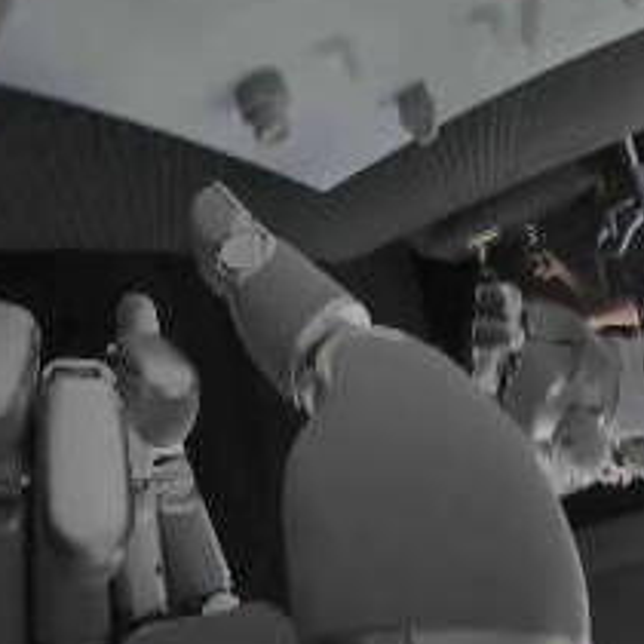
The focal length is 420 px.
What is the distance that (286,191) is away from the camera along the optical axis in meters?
0.323

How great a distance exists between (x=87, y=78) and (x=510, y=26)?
7.83 inches

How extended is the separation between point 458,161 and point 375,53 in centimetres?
26.2

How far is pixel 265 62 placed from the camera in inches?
6.21

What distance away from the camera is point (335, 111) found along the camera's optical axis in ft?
0.733

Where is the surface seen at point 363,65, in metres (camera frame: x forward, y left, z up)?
(0.187, -0.023, 0.098)

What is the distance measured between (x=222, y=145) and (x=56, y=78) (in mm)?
101

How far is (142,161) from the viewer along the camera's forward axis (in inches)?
7.48

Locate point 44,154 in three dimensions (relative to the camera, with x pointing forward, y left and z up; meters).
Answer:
(0.144, 0.114, 0.060)

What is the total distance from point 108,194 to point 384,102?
0.532ft

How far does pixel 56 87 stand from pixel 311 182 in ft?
0.708

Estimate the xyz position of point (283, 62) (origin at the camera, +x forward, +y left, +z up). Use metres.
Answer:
(0.162, 0.013, 0.087)

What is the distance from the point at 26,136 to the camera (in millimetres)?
127

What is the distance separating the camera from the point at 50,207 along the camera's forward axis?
0.183 m

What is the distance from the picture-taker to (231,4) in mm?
120

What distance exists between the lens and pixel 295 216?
394 mm

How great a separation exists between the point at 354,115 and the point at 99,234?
0.172 meters

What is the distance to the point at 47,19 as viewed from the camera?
89mm
